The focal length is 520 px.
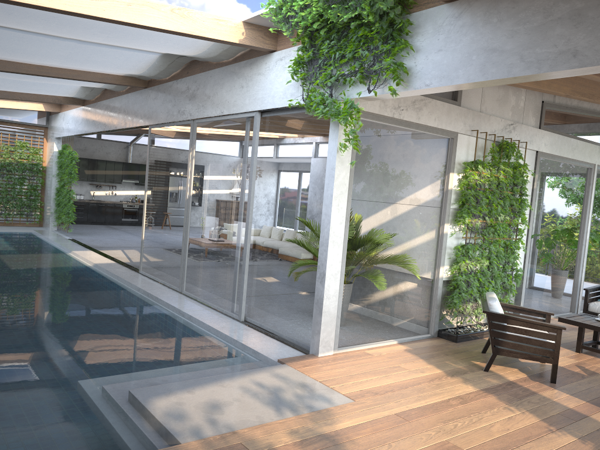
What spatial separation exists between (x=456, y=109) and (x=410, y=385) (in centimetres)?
350

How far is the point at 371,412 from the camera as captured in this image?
166 inches

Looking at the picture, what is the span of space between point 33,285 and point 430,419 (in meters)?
6.59

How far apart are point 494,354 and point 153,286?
17.9ft

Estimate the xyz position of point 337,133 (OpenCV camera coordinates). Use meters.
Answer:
(0.39, -0.95, 5.39)

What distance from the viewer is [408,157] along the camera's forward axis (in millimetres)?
6150

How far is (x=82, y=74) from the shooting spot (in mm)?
8958

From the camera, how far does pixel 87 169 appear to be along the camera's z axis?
18105 mm

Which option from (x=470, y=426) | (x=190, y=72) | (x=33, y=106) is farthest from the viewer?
(x=33, y=106)

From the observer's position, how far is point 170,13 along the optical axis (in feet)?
18.0

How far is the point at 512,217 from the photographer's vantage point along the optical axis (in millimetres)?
7369

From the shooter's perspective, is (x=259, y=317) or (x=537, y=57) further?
(x=259, y=317)

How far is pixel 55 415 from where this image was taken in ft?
12.7

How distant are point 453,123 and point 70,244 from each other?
10032mm

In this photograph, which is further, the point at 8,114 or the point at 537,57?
the point at 8,114

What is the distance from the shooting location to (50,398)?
4151mm

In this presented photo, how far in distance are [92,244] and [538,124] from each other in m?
10.4

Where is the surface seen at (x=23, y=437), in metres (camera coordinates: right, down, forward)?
(-1.87, 1.44, 3.51)

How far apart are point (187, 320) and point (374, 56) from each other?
4.12 meters

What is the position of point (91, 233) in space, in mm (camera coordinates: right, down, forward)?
(-6235, 254, 15511)

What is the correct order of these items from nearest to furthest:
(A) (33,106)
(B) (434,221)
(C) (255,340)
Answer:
(C) (255,340), (B) (434,221), (A) (33,106)

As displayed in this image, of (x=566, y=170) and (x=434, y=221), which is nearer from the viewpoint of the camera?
(x=434, y=221)

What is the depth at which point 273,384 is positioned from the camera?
15.2 feet
